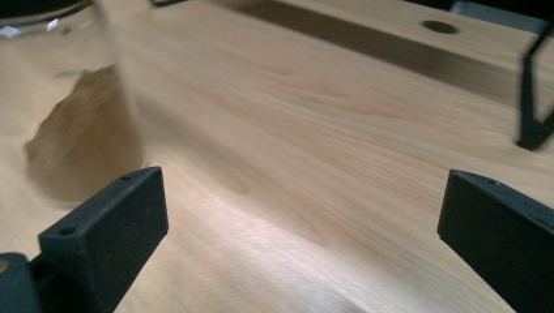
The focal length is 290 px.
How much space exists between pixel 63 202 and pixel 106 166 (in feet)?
0.101

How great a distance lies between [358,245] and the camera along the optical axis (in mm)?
138

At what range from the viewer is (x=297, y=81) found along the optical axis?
0.249m

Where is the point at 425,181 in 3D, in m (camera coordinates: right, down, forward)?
(0.090, 0.015, 0.172)

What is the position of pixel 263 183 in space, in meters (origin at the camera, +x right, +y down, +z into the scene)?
(-0.008, 0.015, 0.164)

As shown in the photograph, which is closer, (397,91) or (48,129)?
(48,129)

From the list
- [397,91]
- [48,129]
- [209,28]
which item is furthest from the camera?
[209,28]

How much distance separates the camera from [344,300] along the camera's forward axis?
120 millimetres

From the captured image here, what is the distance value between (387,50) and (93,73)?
0.941ft

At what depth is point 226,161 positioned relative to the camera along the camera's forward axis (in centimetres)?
17.4

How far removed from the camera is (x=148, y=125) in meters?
0.195

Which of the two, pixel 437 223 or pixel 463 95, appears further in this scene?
pixel 463 95

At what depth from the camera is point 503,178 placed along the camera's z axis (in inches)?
7.00

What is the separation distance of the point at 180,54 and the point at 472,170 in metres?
0.261

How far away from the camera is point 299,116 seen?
21.2cm

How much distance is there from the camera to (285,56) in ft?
0.926

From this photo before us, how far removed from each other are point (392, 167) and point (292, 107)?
0.283ft

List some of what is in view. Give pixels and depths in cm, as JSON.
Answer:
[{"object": "jar", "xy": [77, 118], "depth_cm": 11.8}]
